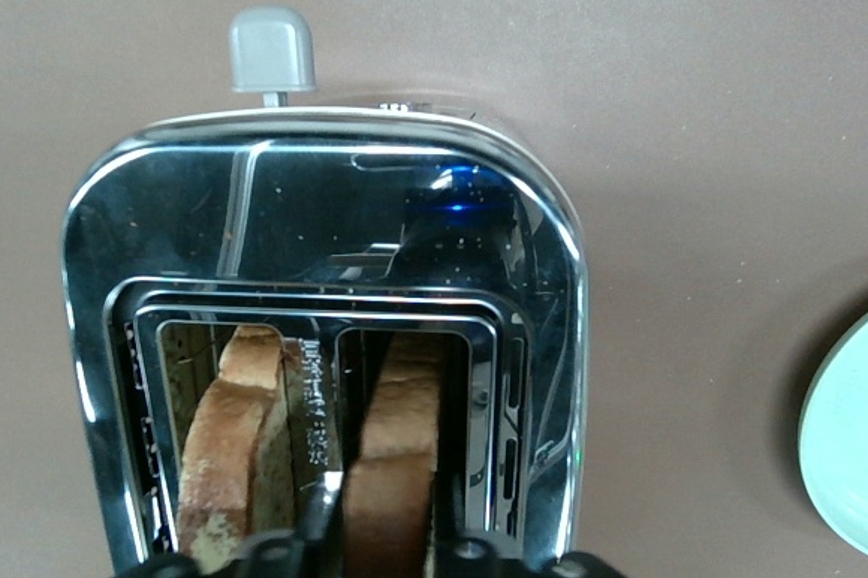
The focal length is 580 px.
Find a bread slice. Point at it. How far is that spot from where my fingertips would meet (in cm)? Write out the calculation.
Where the fingertips would meet: pixel (385, 505), depth ≈ 16.4 cm
Bread slice: pixel (389, 473), depth ≈ 14.0 cm
Ahead = object depth − fingertip depth = 14.0 − 16.4 = -2.4 cm
Right of the fingertips ≈ 0.2 cm
Down from the fingertips ≈ -1.7 cm
Straight-line distance = √(ahead² + right² + down²) = √((-2.4)² + 0.2² + (-1.7)²) = 2.9 cm
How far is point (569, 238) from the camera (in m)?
0.144
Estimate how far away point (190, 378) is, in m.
0.173
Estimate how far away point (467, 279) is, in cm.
14.7
